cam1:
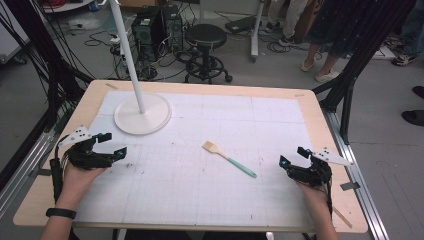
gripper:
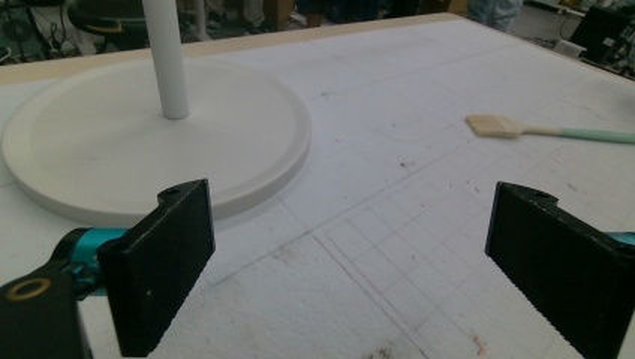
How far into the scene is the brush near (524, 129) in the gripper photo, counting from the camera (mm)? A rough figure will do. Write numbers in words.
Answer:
Three hundred twenty-nine millimetres.
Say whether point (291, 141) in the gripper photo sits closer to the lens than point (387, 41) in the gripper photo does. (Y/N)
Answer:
Y.
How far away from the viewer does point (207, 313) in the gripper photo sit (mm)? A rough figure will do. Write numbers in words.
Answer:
One hundred fifty-two millimetres.
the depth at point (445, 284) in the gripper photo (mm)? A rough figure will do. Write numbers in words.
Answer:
One hundred eighty-two millimetres.
